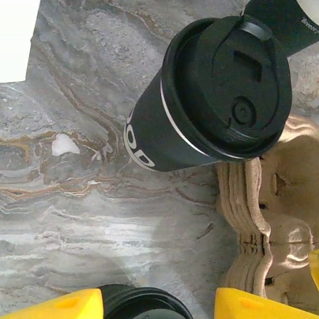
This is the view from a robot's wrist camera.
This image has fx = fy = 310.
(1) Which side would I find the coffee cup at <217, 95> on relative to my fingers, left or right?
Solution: right
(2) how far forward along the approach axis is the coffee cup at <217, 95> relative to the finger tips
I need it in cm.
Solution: about 10.0 cm
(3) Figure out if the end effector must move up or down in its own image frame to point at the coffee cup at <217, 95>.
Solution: up
